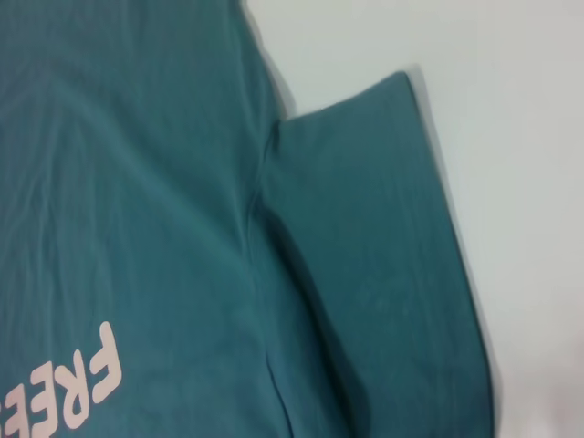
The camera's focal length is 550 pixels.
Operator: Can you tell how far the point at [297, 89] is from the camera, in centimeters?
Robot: Somewhere near 31 cm.
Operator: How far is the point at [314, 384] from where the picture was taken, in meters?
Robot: Depth: 0.24 m.
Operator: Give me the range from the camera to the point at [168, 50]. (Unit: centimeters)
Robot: Roughly 39 cm from the viewpoint.
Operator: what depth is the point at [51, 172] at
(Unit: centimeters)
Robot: Its depth is about 46 cm.
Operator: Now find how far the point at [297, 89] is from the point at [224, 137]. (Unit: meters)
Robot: It comes to 0.06 m.
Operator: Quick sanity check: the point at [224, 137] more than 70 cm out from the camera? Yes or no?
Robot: No
